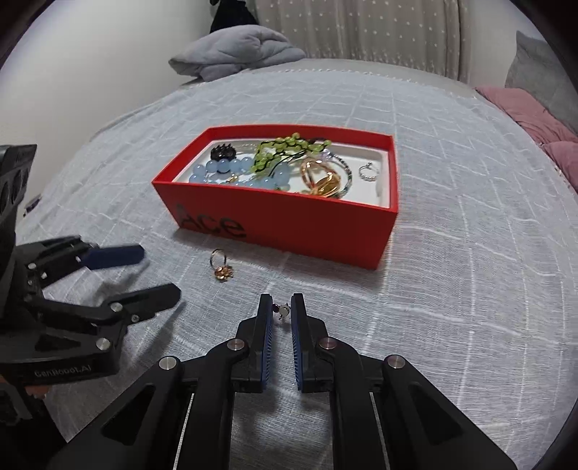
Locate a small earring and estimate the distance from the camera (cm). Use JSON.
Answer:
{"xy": [283, 310], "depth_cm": 13.0}

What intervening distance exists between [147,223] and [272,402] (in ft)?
0.667

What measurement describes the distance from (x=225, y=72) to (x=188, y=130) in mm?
752

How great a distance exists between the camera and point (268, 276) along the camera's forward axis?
0.493ft

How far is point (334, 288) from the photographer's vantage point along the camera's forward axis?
138 mm

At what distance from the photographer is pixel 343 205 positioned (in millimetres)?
109

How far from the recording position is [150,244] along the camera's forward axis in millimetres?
184

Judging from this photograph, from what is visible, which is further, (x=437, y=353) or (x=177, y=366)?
(x=437, y=353)

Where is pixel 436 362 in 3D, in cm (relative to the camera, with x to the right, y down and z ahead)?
(9.2, 7.1, 9.4)

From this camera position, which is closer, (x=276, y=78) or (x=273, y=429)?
(x=273, y=429)

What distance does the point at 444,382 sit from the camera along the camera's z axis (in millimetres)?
85

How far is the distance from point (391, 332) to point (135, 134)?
645 mm

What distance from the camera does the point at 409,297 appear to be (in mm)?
124

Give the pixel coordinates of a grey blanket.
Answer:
(238,50)

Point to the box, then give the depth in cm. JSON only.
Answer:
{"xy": [289, 220], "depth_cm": 13.3}

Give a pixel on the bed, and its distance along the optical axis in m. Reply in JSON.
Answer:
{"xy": [451, 274], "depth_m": 0.126}

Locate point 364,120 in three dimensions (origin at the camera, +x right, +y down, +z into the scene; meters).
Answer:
(0.131, -0.196, 0.297)

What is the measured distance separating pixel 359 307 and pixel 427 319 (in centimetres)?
4.7

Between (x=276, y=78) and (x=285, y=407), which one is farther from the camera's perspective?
(x=276, y=78)

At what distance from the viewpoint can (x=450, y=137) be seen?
0.255 metres

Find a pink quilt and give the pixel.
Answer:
(534, 119)

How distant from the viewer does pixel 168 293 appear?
12.6cm

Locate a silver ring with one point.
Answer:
(369, 171)
